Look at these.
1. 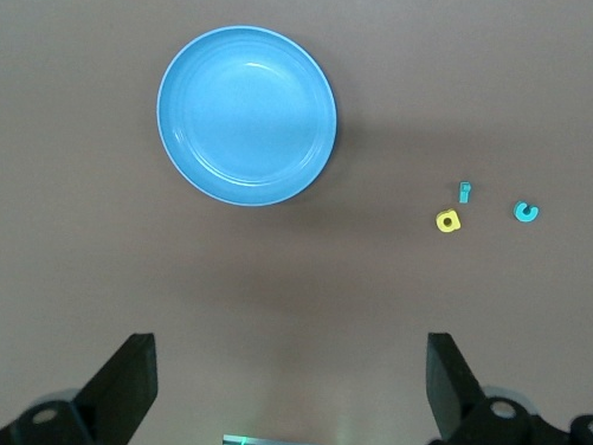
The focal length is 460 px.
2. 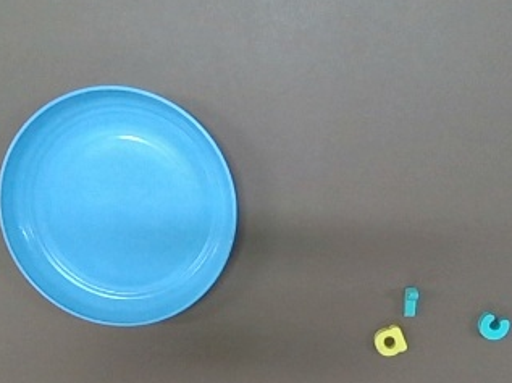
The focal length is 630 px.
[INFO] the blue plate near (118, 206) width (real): 19.9cm
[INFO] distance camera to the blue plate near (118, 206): 53.1cm
